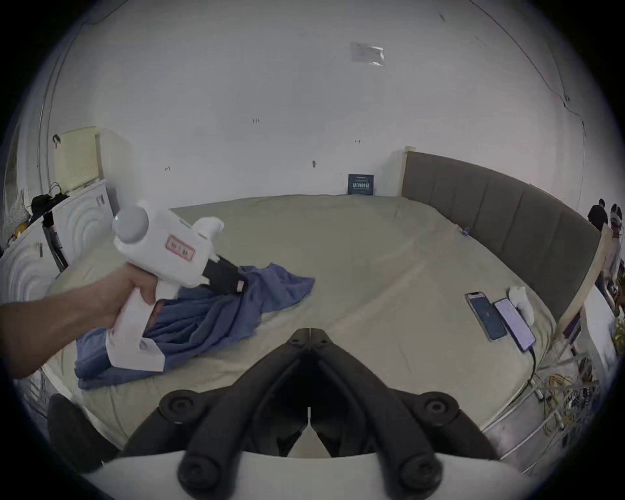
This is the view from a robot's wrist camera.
<question>Does the spot at pixel 362,194 appear closer to the camera than the spot at pixel 338,104 in this picture? Yes or no?</question>
<answer>no</answer>
<question>Is it the case that the spot at pixel 377,182 lies farther from the camera than the spot at pixel 427,358? Yes or no?</question>
<answer>yes</answer>
<question>So how much further back is the spot at pixel 307,170 than the spot at pixel 254,348, then (metres)?</question>
<answer>0.79</answer>
<question>please estimate depth for the spot at pixel 192,150
Give it in metres.</question>
<answer>0.88</answer>
